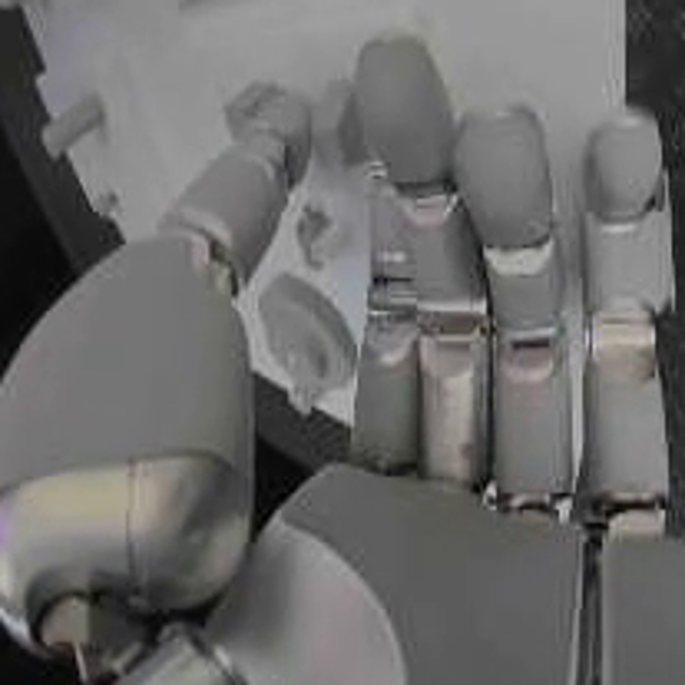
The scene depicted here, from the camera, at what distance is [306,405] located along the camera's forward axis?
0.27 m

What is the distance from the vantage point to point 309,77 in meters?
0.13

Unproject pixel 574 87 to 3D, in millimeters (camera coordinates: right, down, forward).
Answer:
(60, -49, 96)

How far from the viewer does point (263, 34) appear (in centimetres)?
13.4

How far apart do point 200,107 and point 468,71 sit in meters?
0.13

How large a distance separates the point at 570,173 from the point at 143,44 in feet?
0.64

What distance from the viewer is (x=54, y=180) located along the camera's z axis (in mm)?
446

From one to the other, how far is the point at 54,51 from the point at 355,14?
271mm

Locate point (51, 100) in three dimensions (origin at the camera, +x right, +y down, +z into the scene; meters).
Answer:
(-0.227, -0.137, 0.279)

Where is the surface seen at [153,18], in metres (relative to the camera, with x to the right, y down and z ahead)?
(-0.088, -0.115, 0.170)

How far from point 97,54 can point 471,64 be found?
8.21 inches

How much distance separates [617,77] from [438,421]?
8.0 centimetres

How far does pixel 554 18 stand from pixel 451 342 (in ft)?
0.22

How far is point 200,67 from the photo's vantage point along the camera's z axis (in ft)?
0.56

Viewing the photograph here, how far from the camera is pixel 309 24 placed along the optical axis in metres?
0.12

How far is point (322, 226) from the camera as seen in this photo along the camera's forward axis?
6.91 inches

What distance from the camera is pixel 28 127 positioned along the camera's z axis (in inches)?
16.29

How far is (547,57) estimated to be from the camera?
0.10m
